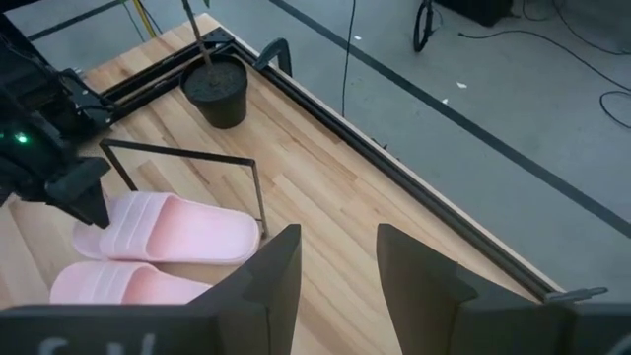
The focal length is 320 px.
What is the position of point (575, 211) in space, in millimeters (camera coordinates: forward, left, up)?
(1467, -1214, -146)

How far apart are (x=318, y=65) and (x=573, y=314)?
2.08 m

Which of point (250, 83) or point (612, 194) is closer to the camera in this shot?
point (250, 83)

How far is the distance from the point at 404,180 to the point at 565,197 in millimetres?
1400

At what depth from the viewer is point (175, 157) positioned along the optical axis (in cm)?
60.1

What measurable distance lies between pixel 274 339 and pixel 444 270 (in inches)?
1.57

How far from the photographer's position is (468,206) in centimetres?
148.6

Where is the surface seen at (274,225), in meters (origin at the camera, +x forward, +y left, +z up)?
(0.534, 0.063, -0.075)

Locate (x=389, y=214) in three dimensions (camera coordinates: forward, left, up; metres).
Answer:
(0.541, -0.130, -0.058)

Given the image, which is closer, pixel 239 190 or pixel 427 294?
pixel 427 294

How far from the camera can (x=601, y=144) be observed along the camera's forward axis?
164.9 cm

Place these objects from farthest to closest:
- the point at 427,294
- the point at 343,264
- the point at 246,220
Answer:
the point at 343,264
the point at 246,220
the point at 427,294

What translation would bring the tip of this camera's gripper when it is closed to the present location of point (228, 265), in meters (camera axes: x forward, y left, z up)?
(0.345, 0.130, -0.103)

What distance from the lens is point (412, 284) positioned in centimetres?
7.8

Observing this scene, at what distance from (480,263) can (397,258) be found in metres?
0.49

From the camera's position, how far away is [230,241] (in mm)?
440

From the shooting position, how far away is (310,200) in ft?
1.82

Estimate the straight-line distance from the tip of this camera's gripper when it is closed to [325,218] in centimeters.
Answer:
43.3

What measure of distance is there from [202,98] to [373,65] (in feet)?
5.35

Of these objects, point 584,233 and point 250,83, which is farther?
point 584,233

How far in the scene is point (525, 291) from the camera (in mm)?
476

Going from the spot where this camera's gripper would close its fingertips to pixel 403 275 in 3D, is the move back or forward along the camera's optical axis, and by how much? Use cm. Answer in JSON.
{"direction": "back", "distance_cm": 2.6}

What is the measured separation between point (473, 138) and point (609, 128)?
0.74 m

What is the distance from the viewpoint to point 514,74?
6.268ft

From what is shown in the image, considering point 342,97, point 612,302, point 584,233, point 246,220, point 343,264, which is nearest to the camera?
point 246,220

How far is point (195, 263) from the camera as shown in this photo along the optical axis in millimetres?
448

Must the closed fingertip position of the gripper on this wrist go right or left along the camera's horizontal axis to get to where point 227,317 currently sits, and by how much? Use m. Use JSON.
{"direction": "left", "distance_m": 0.020}
